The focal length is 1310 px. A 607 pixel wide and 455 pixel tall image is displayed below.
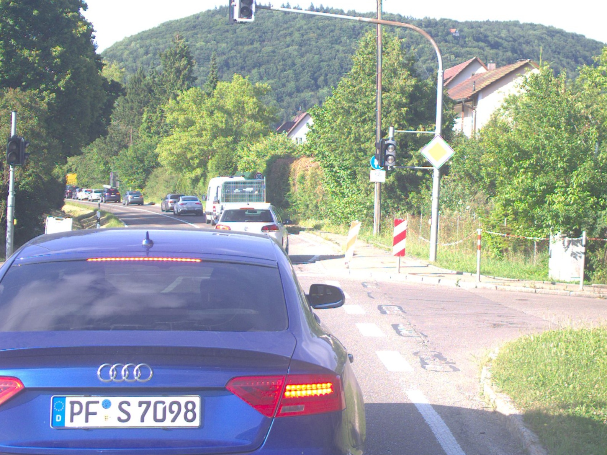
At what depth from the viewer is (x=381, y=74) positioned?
2090 inches

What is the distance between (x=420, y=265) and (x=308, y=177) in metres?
43.1

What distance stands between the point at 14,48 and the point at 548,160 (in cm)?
4475

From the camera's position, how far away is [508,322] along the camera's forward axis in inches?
696

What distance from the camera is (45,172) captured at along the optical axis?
159ft

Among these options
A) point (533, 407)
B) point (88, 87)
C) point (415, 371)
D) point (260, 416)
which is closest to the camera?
point (260, 416)

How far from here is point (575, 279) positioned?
2750cm

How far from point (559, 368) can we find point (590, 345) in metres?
2.35

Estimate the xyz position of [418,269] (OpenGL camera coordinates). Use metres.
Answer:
(2.48, -0.89, -28.15)

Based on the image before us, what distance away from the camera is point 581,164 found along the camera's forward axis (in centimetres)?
2764

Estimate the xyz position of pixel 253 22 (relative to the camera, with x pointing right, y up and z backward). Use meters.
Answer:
(-1.16, 4.78, -30.77)

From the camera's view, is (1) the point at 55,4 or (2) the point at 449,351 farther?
(1) the point at 55,4

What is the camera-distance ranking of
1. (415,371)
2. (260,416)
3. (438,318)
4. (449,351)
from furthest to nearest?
1. (438,318)
2. (449,351)
3. (415,371)
4. (260,416)

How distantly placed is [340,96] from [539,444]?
49375 millimetres

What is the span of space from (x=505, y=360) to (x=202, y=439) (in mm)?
7781

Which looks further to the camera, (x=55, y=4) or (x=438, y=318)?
(x=55, y=4)

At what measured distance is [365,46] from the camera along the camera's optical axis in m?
54.4

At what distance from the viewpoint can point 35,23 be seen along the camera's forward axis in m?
68.8

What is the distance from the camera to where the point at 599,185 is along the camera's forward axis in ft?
90.5

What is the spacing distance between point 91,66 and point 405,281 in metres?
48.0

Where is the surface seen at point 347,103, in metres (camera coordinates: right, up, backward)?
(1.83, 5.04, -53.77)

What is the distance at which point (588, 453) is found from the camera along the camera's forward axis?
7.83 m

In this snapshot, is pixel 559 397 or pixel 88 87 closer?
pixel 559 397
